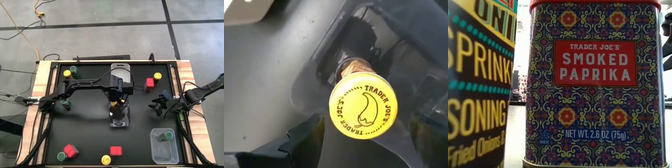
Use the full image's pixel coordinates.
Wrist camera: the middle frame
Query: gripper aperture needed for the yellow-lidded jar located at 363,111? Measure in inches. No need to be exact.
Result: About 2 in
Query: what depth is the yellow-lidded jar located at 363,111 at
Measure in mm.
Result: About 114 mm
